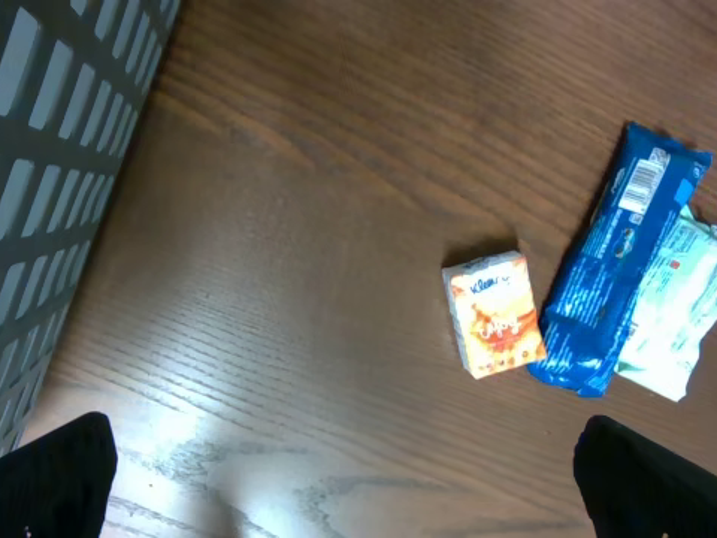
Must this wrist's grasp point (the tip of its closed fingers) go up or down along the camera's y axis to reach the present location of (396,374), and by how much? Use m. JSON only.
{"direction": "down", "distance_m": 0.040}

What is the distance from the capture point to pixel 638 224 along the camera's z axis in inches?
12.83

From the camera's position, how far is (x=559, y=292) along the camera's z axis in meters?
0.342

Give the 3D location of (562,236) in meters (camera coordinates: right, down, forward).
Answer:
(0.146, -0.023, 0.352)

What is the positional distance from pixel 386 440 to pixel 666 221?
9.45 inches

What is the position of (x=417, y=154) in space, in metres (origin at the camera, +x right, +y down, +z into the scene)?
(0.039, -0.077, 0.328)

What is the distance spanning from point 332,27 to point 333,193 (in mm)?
106

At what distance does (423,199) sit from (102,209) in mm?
204

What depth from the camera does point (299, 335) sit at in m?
0.328

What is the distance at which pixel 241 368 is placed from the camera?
1.061 ft

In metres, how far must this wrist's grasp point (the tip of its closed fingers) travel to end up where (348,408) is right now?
0.252

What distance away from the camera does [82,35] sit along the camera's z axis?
16.7cm

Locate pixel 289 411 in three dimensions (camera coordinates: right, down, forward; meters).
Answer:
(-0.048, 0.098, 0.332)

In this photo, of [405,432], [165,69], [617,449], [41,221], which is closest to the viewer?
[617,449]

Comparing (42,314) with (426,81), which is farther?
(426,81)

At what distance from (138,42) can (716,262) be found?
0.380m

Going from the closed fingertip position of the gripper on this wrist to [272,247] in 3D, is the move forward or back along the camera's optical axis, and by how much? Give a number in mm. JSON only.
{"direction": "forward", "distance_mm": 223}

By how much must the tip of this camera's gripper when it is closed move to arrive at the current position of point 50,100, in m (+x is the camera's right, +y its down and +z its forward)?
(-0.102, -0.092, 0.066)

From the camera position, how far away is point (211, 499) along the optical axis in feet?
1.080

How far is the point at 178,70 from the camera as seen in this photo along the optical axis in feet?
0.975

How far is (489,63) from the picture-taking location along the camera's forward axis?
33.0 cm

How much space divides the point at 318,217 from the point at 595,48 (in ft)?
0.743

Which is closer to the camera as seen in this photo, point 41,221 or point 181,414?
point 41,221

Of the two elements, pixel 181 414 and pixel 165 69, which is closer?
pixel 165 69

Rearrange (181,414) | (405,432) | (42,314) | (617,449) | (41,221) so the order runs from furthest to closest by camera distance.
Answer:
(405,432)
(181,414)
(42,314)
(41,221)
(617,449)

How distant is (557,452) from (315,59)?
332mm

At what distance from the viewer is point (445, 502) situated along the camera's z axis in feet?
1.176
